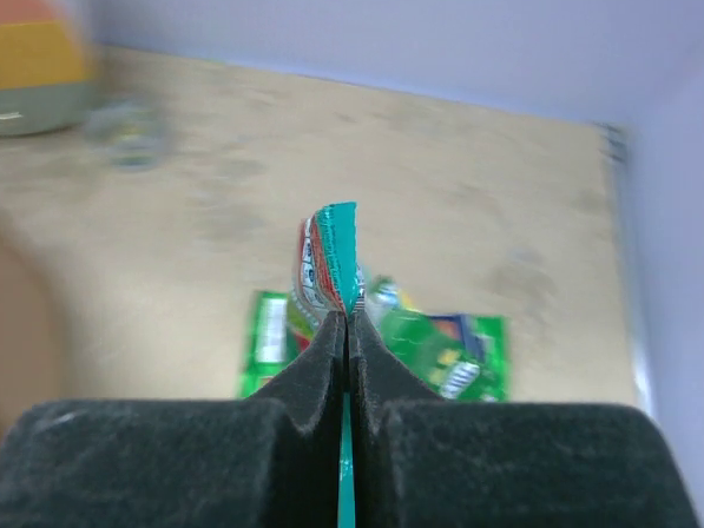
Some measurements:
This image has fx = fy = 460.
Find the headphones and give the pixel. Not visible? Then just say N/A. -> N/A
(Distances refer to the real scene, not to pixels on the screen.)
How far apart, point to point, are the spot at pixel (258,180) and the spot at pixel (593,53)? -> 49.7 centimetres
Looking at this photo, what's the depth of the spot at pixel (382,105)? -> 70.0 centimetres
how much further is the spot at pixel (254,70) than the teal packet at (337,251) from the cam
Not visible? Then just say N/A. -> 56.1 centimetres
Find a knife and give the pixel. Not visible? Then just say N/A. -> N/A
